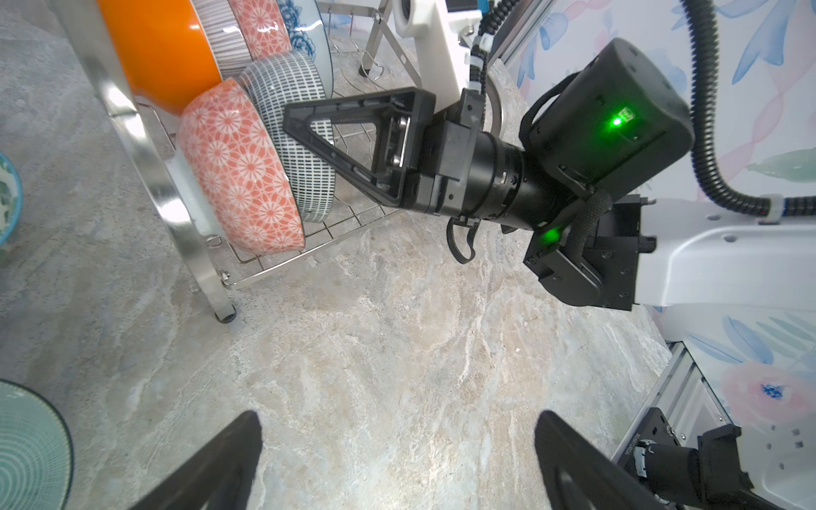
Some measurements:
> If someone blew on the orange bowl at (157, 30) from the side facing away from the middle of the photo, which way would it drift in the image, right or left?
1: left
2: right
2
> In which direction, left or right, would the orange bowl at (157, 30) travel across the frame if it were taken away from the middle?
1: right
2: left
2
